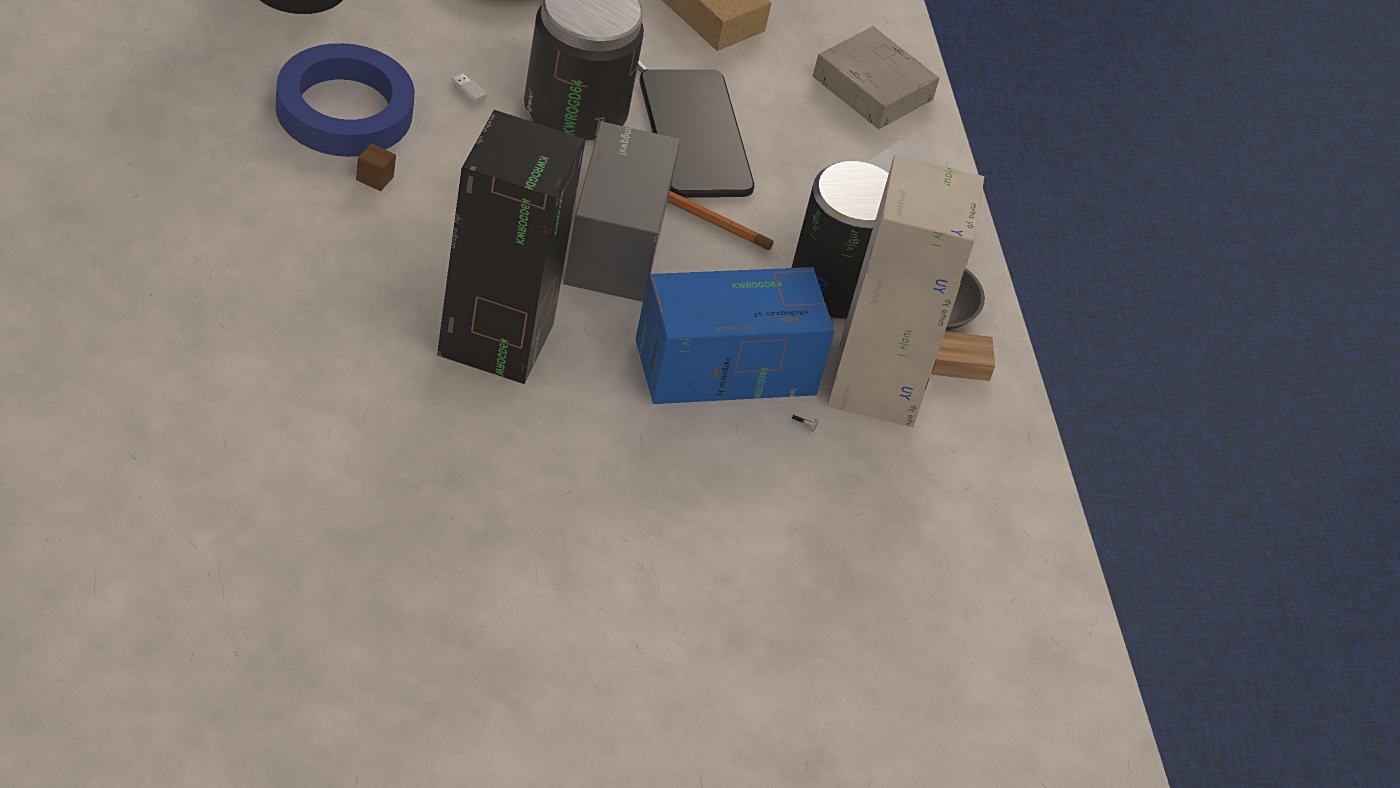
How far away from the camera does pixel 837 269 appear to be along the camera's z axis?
211.2 centimetres

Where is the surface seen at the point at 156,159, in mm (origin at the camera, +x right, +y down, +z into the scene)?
(-433, -187, 2155)

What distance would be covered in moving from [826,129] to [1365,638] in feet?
3.92

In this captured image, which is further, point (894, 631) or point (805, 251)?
point (805, 251)

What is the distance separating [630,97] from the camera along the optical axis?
2.25m

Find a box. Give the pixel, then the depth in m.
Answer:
(621,211), 2.089 m

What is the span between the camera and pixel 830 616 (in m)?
1.95

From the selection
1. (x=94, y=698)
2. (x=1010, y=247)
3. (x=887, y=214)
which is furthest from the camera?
(x=1010, y=247)

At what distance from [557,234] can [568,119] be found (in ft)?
0.90

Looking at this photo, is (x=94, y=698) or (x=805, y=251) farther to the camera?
(x=805, y=251)

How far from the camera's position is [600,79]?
2.20m

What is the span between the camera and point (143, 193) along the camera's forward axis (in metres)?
2.13

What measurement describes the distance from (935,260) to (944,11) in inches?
75.93

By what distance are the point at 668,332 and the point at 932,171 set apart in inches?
9.00

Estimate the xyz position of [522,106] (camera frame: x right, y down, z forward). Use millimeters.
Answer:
(-149, -241, 2268)

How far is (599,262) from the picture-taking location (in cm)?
211.0

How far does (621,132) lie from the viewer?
2150 millimetres

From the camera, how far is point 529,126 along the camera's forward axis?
1.96 meters
